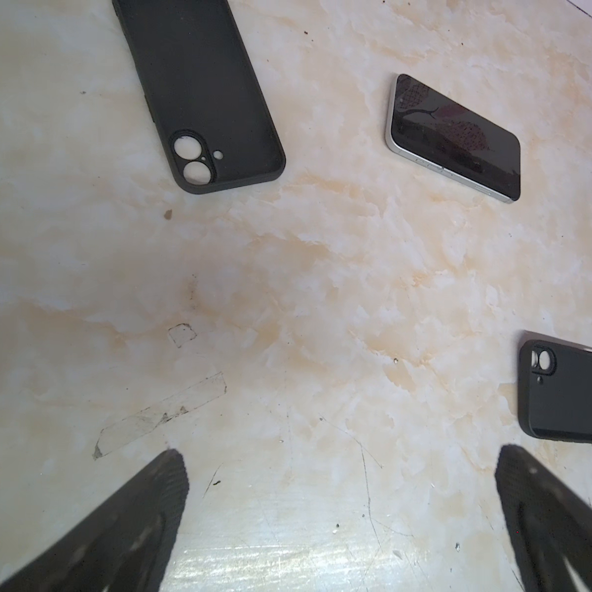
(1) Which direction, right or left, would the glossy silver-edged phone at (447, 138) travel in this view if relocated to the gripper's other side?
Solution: left
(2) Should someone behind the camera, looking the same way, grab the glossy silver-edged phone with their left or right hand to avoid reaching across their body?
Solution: right
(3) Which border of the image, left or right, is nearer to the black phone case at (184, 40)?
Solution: left
